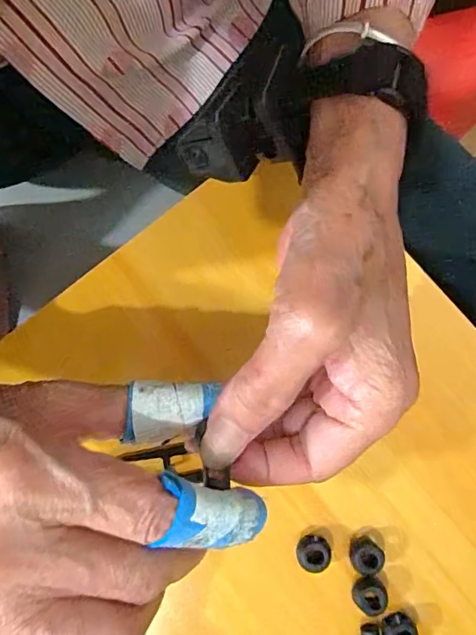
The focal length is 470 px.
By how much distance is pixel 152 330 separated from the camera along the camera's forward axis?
0.908 feet

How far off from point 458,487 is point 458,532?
2.3 cm

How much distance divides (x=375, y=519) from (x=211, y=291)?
15.7cm

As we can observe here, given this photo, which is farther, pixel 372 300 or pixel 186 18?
pixel 186 18

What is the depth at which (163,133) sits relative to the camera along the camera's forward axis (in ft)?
1.094

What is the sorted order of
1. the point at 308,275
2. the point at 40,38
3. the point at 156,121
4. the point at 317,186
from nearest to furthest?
the point at 308,275 → the point at 317,186 → the point at 40,38 → the point at 156,121

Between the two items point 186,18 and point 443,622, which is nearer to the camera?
point 443,622

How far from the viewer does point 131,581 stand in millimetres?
143

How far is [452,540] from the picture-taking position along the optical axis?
0.837 ft

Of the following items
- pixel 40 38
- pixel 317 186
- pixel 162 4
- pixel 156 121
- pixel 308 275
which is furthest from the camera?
pixel 156 121

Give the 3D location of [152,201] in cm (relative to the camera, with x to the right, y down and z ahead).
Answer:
(-7.3, -9.9, 40.6)

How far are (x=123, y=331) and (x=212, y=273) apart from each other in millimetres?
63

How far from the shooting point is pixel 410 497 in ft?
0.851

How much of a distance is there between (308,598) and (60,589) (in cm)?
15.8

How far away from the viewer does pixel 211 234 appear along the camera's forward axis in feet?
0.930

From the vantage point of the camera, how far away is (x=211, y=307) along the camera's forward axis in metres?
0.280

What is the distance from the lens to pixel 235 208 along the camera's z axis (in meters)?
0.282

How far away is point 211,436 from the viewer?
170mm

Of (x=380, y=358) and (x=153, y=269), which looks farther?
(x=153, y=269)

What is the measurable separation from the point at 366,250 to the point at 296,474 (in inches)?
3.37

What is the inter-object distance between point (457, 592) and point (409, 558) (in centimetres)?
2.9

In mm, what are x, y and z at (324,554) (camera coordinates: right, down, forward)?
(44, 121, 242)

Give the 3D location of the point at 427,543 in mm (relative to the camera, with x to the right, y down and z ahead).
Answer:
(102, 122, 255)
